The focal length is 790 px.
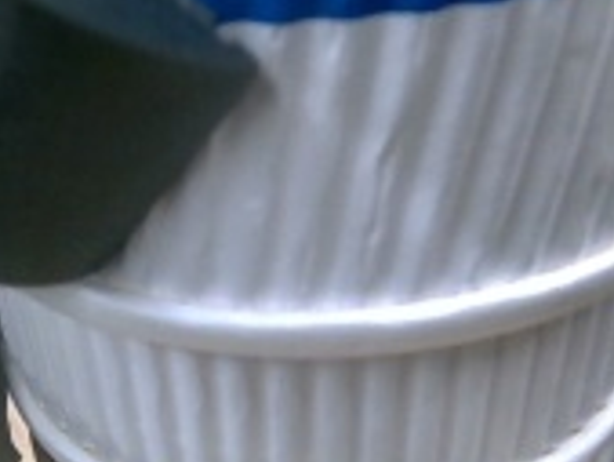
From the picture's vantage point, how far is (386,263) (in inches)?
1.96

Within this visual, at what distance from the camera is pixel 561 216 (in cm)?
5.3

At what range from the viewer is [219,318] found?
0.05 metres

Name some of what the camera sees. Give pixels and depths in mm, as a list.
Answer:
- white cups [328, 434]: 56 mm

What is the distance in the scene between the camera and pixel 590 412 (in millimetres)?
67

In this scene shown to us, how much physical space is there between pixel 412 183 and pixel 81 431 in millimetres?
36

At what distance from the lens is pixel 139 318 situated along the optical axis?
51 millimetres

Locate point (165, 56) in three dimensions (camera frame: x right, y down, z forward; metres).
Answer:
(-0.008, -0.009, 0.042)

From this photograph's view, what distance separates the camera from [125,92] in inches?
1.68

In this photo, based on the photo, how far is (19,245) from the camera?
0.163 ft

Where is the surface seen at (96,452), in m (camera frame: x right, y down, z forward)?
(-0.018, 0.019, 0.064)

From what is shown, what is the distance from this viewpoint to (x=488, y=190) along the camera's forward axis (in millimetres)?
49
